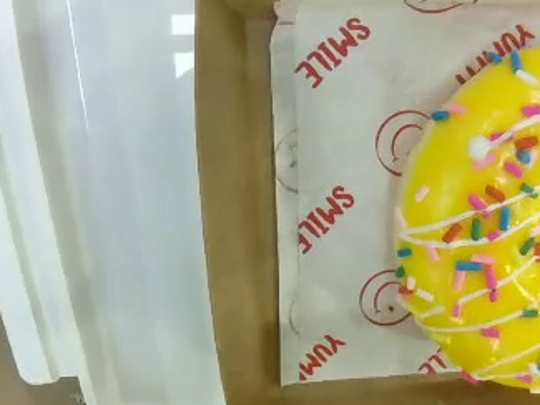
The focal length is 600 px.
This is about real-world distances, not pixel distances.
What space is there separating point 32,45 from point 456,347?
0.416 feet

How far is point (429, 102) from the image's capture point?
15.1cm

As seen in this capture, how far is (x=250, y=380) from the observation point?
15.9 centimetres

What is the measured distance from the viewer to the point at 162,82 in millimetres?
144

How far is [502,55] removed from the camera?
0.475 feet

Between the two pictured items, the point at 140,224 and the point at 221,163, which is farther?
the point at 140,224

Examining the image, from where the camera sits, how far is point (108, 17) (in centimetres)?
13.7

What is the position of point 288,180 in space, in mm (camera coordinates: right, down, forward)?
(5, -6, 155)

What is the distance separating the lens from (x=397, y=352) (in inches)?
6.95

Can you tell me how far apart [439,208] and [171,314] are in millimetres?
79

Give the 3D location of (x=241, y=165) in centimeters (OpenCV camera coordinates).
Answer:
(-0.7, -0.9, 14.5)

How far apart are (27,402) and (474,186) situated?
0.156 m

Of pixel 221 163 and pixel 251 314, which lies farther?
pixel 251 314

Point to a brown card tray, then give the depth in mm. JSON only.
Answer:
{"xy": [245, 263], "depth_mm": 151}

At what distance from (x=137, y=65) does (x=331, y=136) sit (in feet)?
0.169

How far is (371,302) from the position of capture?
0.169 metres

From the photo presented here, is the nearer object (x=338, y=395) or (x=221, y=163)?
(x=221, y=163)

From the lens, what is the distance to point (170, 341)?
0.168 m
